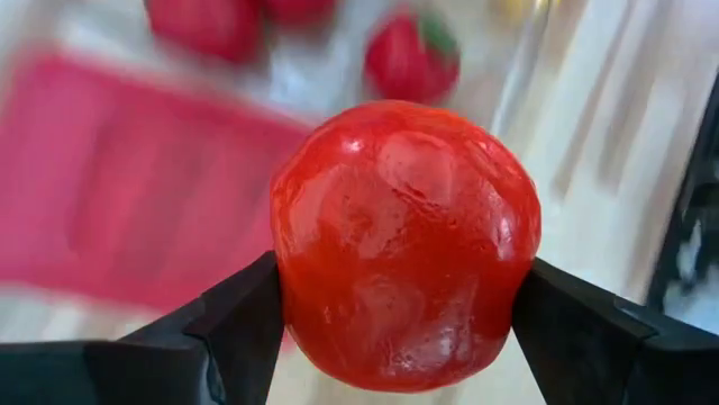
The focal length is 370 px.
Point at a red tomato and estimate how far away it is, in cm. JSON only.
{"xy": [408, 226], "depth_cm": 7.8}
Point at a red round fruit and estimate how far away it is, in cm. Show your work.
Location: (214, 27)
Endpoints: (153, 31), (261, 31)
Size in pixels = 261 - 153 = 108 px
Physical size ≈ 6.1 cm
Distance = focal length · physical size / size in pixels = 370 · 6.1 / 108 = 20.9 cm
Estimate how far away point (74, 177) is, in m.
0.246
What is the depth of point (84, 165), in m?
0.249
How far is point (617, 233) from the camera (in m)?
0.309
